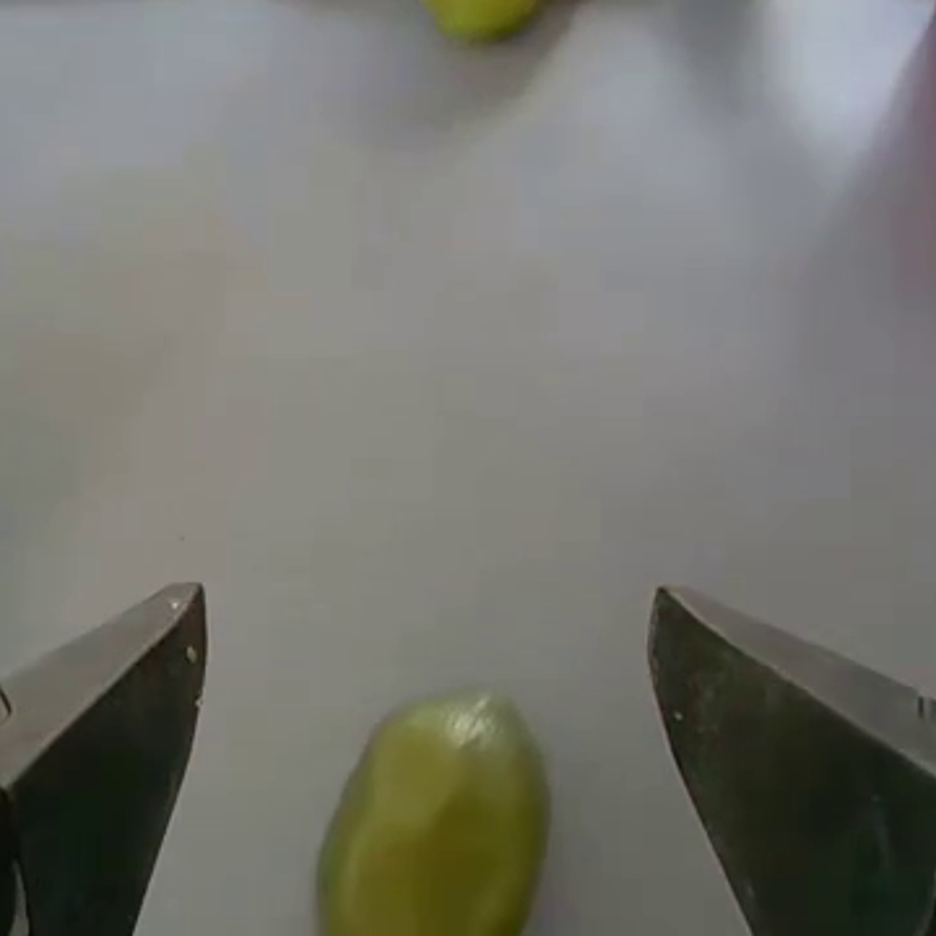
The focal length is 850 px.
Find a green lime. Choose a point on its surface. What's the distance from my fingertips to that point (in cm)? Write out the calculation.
Where the fingertips would meet: pixel (437, 623), depth: about 11.0 cm
Green lime: pixel (435, 812), depth: about 18.5 cm
Ahead = object depth - fingertip depth = 18.5 - 11.0 = 7.5 cm
Right of the fingertips: about 0.7 cm
Down from the fingertips: about 5.5 cm
Total distance = sqrt(ahead^2 + right^2 + down^2) = sqrt(7.5^2 + 0.7^2 + 5.5^2) = 9.3 cm
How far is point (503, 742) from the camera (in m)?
0.201
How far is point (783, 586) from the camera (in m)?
0.250
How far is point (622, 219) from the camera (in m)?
0.329
